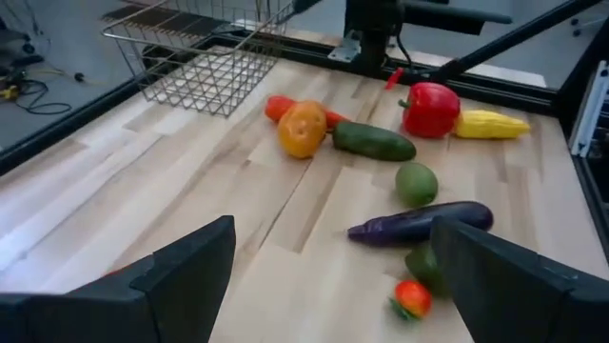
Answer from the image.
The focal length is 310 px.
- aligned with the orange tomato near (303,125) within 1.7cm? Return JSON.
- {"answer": false}
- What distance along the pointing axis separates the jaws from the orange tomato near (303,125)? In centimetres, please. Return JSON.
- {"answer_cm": 32.4}
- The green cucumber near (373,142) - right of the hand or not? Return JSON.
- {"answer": true}
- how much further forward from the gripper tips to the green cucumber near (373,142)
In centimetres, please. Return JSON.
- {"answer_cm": 33.4}
